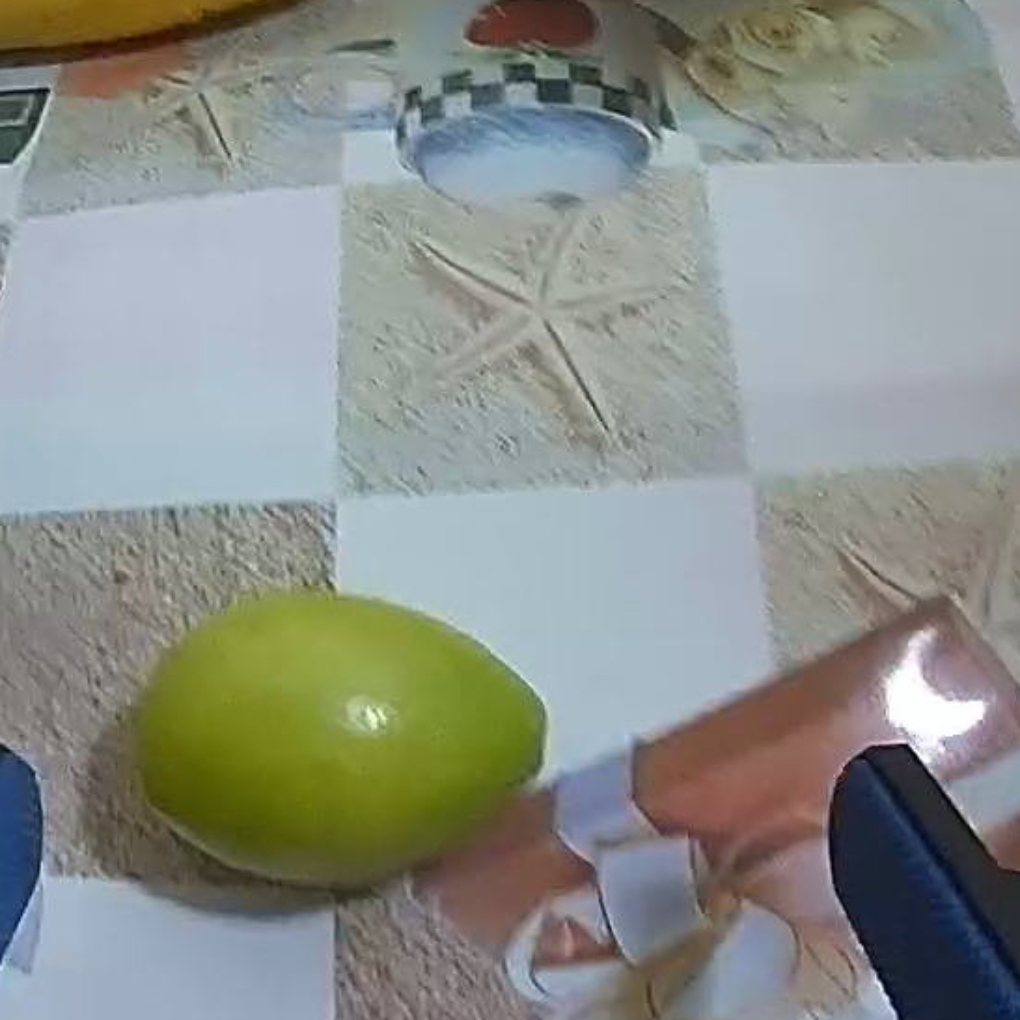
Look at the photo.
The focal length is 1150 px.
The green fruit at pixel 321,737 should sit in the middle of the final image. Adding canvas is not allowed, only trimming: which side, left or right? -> right
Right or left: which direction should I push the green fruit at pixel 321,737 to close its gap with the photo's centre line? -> right
